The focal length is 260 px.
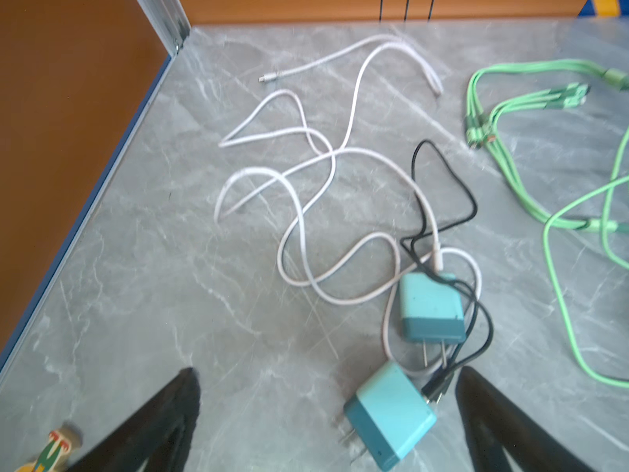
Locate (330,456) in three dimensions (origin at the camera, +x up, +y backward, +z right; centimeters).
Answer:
(-14.0, -18.2, 1.2)

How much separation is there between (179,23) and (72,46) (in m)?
0.186

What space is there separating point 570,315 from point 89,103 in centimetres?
53.0

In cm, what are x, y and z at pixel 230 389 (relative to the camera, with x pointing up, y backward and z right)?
(-10.9, -20.7, -6.2)

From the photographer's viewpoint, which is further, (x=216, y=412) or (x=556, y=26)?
(x=556, y=26)

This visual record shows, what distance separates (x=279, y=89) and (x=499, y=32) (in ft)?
0.971

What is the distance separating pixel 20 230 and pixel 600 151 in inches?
22.69

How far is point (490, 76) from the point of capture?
0.297 m

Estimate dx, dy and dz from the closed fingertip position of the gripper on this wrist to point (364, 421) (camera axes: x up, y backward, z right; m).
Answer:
(-0.059, -0.068, 0.025)

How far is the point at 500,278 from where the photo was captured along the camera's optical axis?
0.208 meters

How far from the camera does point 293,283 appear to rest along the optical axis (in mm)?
230

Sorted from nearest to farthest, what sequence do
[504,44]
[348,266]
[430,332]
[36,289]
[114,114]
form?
[430,332], [348,266], [36,289], [504,44], [114,114]

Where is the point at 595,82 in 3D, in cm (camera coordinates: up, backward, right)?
(16.1, -27.3, 31.4)

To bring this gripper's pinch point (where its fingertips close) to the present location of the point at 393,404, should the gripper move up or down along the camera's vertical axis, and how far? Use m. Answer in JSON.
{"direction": "down", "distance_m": 0.050}

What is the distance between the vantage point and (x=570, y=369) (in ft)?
0.582

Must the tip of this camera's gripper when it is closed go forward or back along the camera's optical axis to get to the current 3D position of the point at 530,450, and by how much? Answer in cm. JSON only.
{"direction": "back", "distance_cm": 3.6}

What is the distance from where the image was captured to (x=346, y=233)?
0.244 meters

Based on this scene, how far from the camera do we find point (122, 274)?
26.1 cm

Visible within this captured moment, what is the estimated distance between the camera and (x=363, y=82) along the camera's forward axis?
32.1 cm

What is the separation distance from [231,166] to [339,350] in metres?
0.209

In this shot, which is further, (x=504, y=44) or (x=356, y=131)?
(x=504, y=44)

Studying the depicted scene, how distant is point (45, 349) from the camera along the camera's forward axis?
243 millimetres

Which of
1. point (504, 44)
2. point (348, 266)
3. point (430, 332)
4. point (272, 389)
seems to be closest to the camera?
point (430, 332)

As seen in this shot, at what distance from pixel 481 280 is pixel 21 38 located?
0.478m

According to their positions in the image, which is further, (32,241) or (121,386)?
(32,241)

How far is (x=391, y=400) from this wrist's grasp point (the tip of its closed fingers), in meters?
0.094

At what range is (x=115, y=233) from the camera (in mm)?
281
